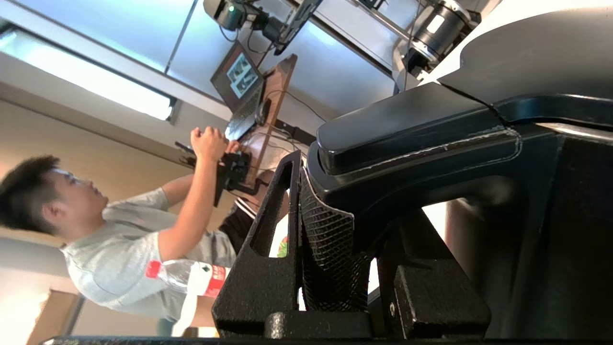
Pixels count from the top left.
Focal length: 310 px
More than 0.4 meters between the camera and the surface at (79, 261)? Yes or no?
Yes.
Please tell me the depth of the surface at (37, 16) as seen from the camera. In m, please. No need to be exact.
Around 1.3 meters.
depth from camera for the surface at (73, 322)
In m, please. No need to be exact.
Around 1.7 meters.
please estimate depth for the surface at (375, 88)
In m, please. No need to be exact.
Around 1.7 meters.
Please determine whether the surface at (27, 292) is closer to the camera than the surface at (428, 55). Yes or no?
No.
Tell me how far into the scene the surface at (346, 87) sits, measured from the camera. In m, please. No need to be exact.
Around 1.6 meters.
